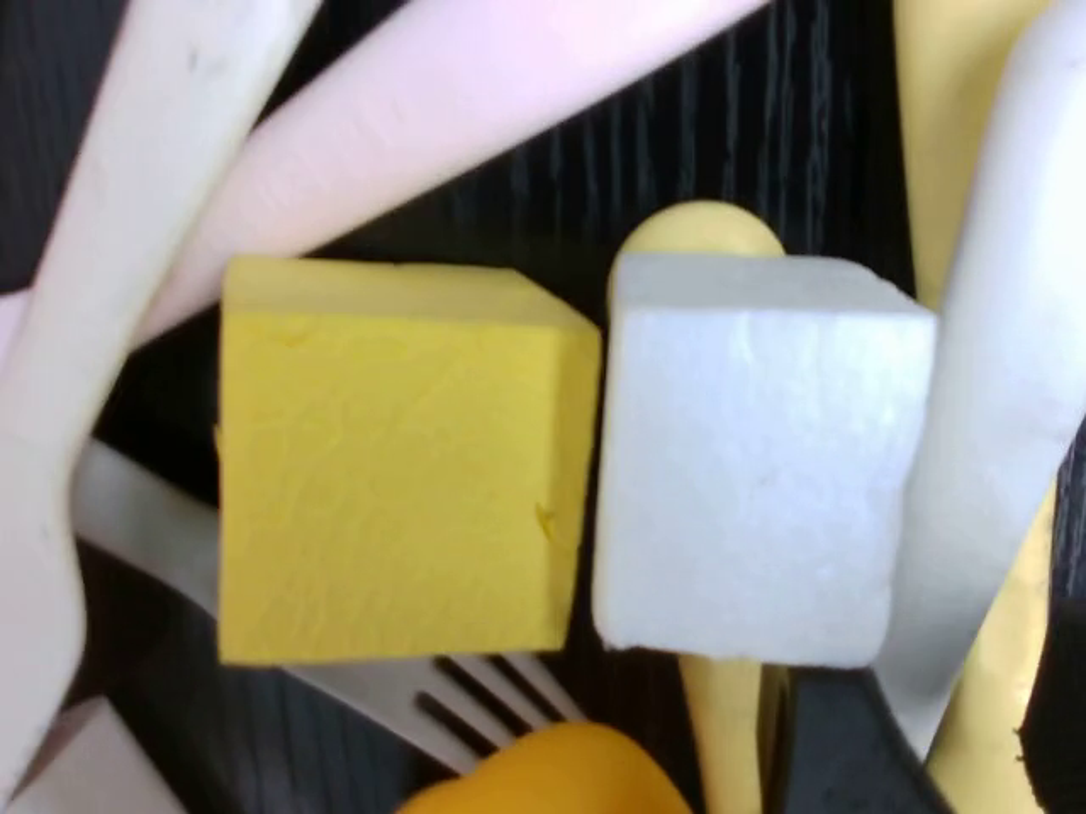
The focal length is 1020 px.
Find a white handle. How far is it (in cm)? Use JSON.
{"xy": [1002, 373], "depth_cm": 10.7}
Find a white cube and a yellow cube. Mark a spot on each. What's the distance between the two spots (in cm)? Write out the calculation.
White cube: pixel (755, 460), depth ≈ 9.4 cm
Yellow cube: pixel (399, 467), depth ≈ 9.7 cm
Gap in the image plane ≈ 3.3 cm
Depth gap = 9.7 − 9.4 = 0.3 cm
Distance = √(gap in the image plane² + depth gap²) = √(3.3² + 0.3²) = 3.3 cm
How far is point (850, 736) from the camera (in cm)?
8.2
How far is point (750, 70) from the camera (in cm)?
12.2
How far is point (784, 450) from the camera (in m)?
0.09
